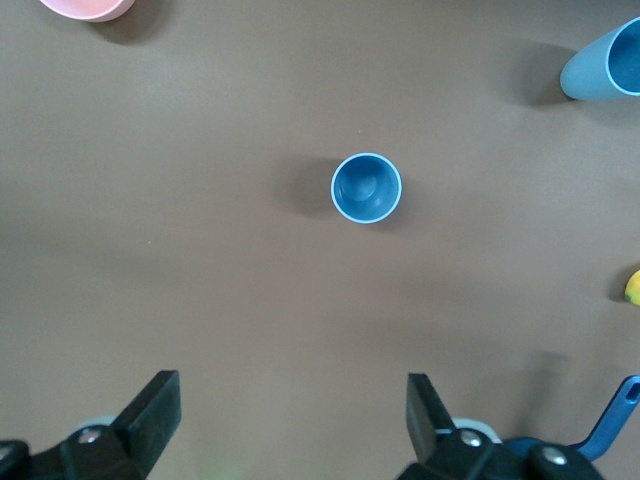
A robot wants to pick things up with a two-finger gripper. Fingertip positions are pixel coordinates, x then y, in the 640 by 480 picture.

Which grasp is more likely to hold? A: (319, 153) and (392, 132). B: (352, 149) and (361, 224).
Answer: B

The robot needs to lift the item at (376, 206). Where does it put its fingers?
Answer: [[366, 224], [380, 150]]

